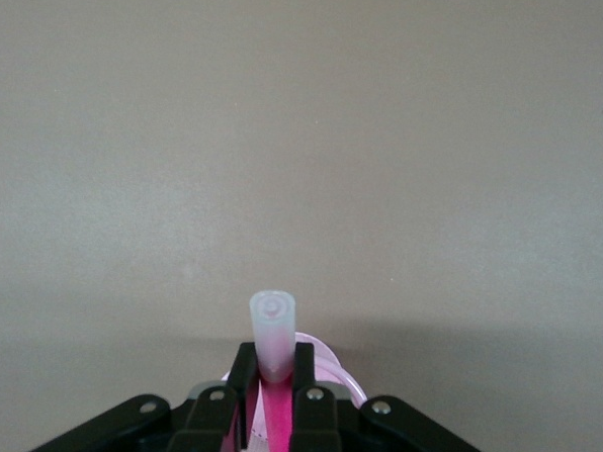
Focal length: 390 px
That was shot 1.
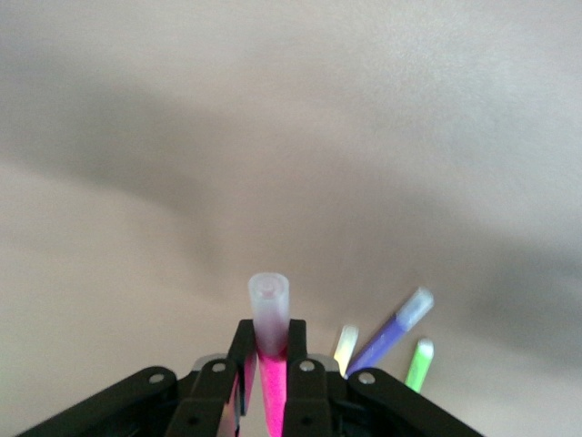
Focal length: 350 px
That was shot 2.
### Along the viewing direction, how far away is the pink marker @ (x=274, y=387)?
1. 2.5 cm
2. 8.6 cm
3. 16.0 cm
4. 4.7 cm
3

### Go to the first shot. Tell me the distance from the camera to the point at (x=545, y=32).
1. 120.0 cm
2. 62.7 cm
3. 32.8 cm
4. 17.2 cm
3

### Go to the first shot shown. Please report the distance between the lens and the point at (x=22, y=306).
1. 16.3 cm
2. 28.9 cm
2

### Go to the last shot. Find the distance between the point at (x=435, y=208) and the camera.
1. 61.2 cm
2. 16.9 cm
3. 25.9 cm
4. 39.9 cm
3

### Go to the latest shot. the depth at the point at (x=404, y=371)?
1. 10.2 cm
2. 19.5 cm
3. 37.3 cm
3

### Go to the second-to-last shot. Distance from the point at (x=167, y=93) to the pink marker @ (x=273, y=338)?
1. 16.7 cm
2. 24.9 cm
2

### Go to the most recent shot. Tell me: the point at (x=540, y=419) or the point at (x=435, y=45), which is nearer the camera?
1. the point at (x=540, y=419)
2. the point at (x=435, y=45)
2

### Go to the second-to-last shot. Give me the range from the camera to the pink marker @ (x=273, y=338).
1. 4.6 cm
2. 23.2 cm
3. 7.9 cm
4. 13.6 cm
4

